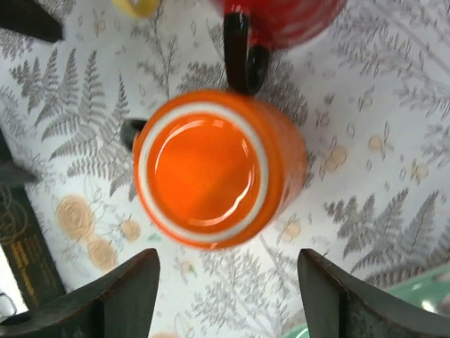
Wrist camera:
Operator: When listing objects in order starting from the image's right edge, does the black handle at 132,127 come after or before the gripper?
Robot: after
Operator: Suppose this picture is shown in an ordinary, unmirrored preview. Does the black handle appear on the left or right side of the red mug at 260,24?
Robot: left
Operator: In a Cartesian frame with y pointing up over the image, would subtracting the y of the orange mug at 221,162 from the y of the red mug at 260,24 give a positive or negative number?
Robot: positive
